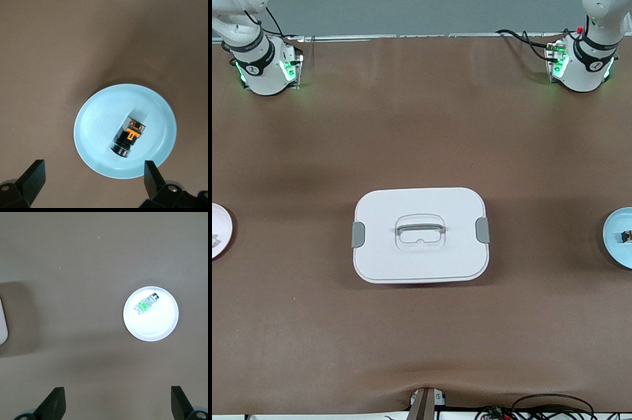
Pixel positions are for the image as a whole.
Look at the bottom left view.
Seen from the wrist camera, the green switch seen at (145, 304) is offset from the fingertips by 2.6 in right.
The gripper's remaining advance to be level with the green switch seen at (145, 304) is 17.1 in.
